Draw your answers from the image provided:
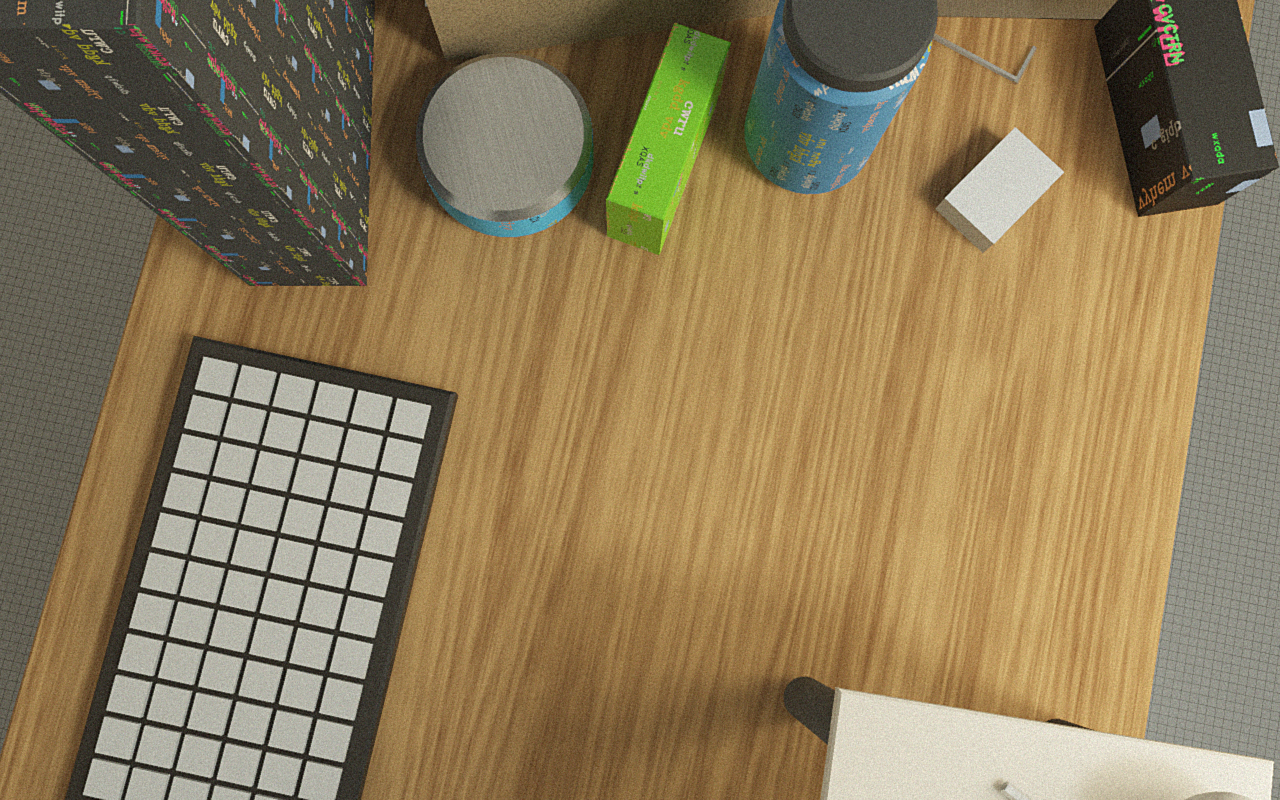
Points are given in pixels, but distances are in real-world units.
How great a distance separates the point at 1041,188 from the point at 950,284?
0.06 m

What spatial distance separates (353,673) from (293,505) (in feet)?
0.27

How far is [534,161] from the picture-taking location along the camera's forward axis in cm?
55.6

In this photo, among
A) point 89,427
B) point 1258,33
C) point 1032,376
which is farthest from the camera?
point 1258,33

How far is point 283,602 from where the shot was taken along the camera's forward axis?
0.54 m

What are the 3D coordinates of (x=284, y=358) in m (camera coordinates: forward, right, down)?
(0.561, -0.171, -0.020)

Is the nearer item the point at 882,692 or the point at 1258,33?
the point at 882,692

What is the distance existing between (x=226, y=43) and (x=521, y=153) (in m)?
0.20

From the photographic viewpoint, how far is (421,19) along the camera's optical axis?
23.71 inches

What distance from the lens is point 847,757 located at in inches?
15.77

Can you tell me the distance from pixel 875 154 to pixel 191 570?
391 mm

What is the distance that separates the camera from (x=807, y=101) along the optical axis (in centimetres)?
48.4

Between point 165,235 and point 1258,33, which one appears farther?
point 1258,33

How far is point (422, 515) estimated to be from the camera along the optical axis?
1.811 feet

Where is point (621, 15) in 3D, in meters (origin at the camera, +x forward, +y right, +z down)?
(0.579, -0.009, -0.191)

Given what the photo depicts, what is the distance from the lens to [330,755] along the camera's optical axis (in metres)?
0.53

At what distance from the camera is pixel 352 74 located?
55.0 centimetres
